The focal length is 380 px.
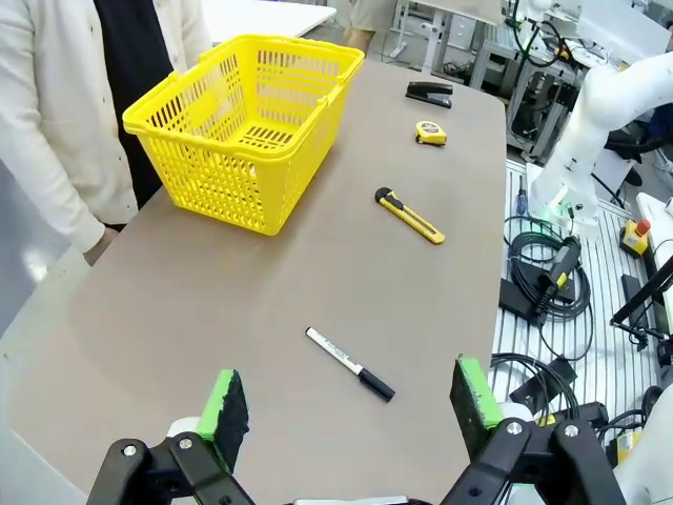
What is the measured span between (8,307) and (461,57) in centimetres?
388.5

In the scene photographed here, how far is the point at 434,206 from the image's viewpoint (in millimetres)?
650

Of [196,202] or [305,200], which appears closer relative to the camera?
[196,202]

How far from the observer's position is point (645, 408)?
1.725 ft

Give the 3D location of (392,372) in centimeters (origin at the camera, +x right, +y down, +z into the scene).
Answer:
(7.3, 14.7, 45.9)

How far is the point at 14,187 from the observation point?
1.84 metres

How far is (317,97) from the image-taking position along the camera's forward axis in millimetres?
673

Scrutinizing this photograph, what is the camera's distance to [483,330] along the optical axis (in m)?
0.51

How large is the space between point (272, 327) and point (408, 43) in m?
3.78

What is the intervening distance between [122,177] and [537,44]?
241.7 centimetres

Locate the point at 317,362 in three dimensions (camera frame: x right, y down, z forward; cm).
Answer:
(-2.2, 13.2, 46.1)

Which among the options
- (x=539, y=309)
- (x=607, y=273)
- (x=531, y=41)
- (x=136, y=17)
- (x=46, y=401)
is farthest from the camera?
(x=531, y=41)

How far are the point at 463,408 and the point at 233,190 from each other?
1.441 ft

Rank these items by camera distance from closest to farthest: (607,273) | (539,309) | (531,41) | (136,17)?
1. (136,17)
2. (539,309)
3. (607,273)
4. (531,41)

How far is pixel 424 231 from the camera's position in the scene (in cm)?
60.0

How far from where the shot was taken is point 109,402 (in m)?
0.40

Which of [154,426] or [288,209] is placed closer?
[154,426]

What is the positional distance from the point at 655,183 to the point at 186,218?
11.859ft

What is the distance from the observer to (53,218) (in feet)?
1.70

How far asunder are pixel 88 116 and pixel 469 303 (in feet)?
2.19

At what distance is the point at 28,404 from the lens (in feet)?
1.20

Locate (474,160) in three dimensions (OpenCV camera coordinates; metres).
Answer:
(0.296, -0.202, 0.752)

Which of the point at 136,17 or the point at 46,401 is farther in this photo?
the point at 136,17
